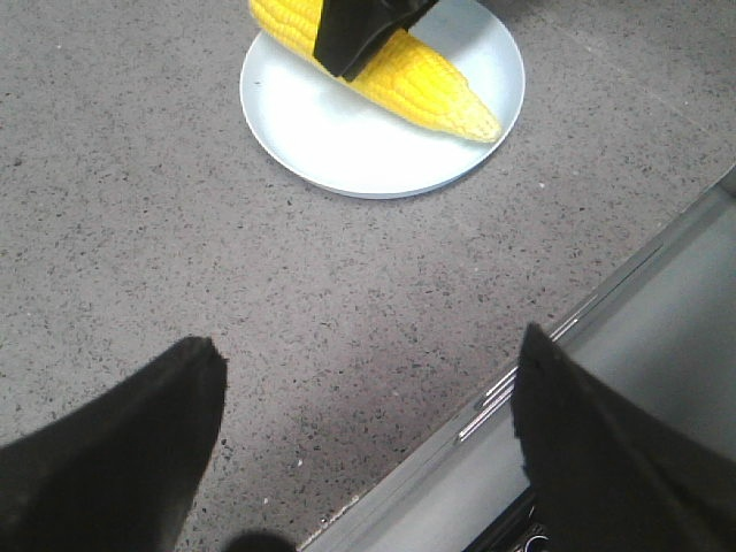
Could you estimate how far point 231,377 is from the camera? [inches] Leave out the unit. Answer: 11.8
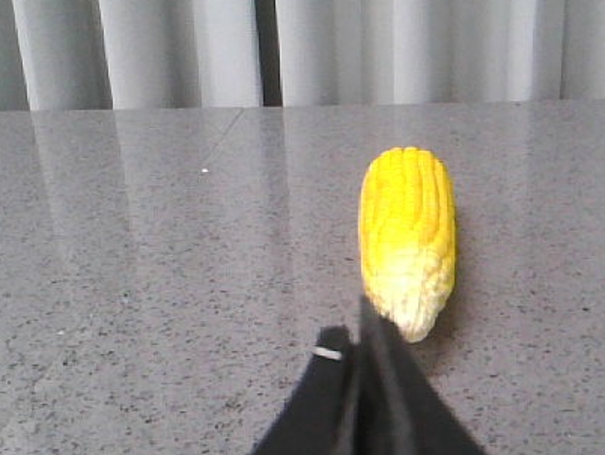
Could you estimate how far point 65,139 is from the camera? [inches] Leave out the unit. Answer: 26.7
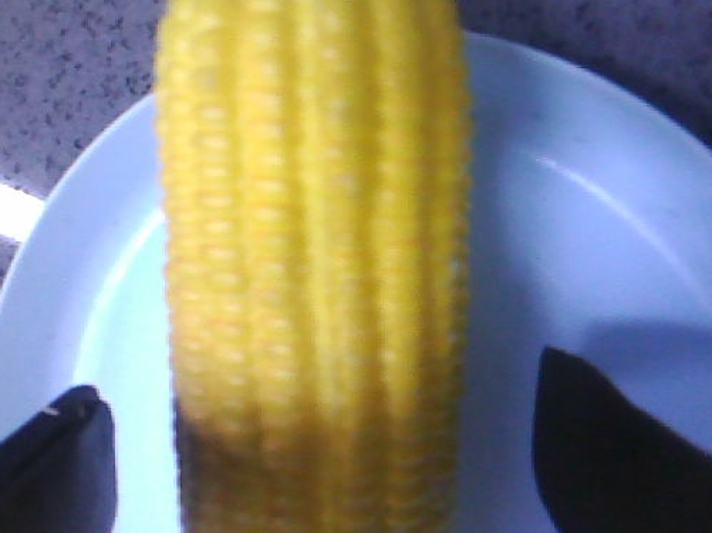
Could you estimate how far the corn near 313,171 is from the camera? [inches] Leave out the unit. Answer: 3.8
